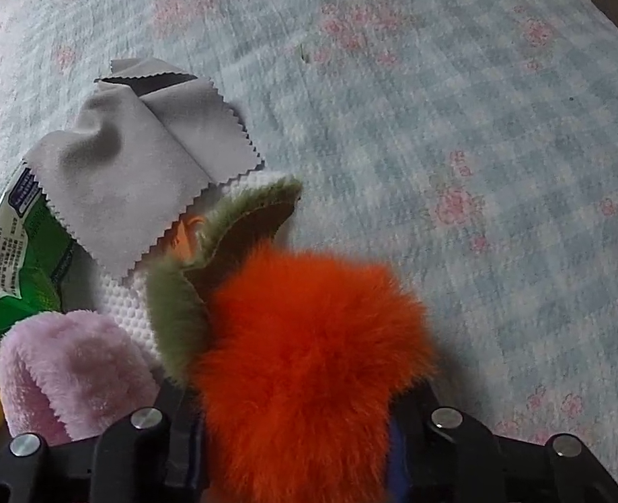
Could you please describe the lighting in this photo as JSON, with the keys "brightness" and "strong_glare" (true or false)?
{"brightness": "somewhat dim", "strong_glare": false}

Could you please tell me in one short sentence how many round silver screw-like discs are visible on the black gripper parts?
There are four round silver discs visible on the black gripper parts.

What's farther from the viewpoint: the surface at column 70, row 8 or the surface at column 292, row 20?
The surface at column 70, row 8

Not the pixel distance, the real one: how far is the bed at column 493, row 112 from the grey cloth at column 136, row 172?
0.145m

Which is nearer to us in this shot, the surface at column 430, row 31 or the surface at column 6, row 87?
The surface at column 430, row 31

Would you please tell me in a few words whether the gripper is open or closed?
Open, around a fluffy object.

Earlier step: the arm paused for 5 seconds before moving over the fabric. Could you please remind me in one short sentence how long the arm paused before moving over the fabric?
The arm paused for 5 seconds.

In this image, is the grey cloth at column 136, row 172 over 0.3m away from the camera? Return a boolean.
False

